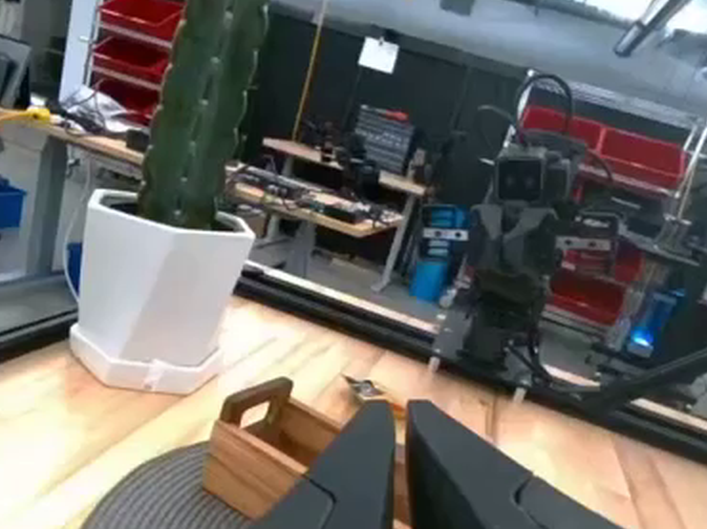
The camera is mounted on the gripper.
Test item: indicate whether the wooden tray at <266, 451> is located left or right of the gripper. Left.
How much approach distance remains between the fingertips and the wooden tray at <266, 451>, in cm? About 22.8cm.
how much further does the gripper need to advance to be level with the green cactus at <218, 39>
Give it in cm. About 38.9cm.
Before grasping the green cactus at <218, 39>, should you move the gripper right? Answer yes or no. No.
